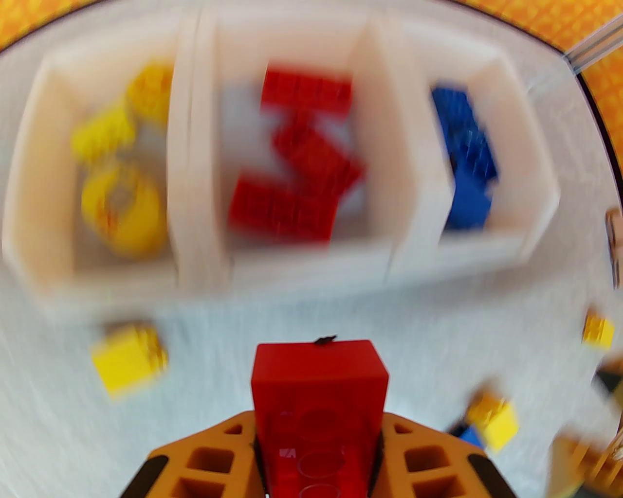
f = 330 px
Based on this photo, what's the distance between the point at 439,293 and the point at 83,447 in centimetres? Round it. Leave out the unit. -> 31
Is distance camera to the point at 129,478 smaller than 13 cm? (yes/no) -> no
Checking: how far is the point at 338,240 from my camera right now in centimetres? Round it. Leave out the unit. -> 22
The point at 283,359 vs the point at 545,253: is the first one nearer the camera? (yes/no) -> yes
